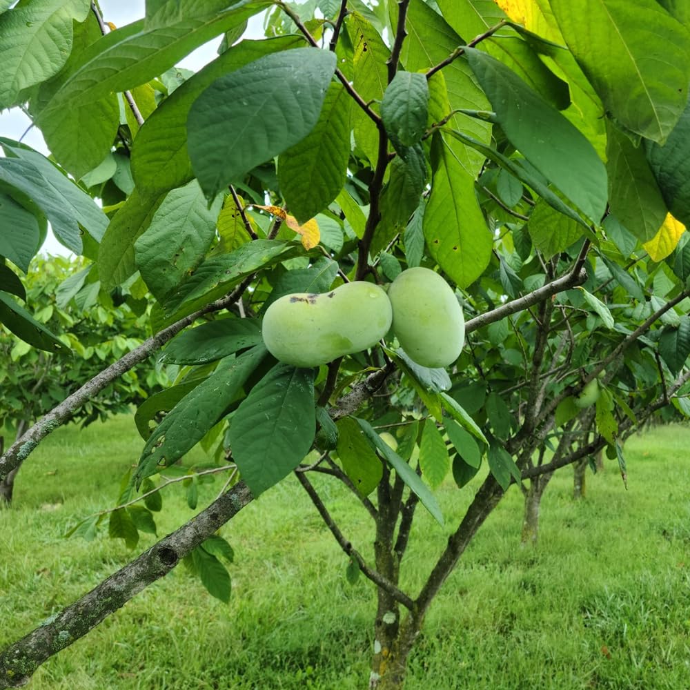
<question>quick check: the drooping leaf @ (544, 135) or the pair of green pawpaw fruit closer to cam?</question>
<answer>Should be the drooping leaf.</answer>
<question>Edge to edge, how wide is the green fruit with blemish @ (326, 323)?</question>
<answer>It's about 6.3 centimeters across.</answer>
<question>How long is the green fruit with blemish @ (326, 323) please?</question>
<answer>Approximately 12.4 centimeters.</answer>
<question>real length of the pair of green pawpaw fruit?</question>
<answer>around 19.3 centimeters</answer>
